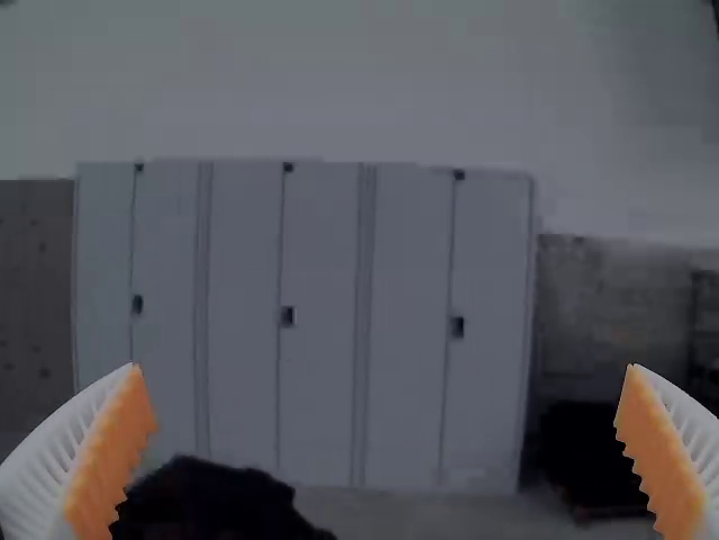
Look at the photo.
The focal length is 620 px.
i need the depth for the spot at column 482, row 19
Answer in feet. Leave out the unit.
12.2

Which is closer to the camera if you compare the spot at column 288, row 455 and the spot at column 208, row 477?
spot at column 208, row 477

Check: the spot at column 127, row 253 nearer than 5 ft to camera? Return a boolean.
false

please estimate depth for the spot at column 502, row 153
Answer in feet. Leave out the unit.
12.5

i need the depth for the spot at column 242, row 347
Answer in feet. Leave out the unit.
12.3

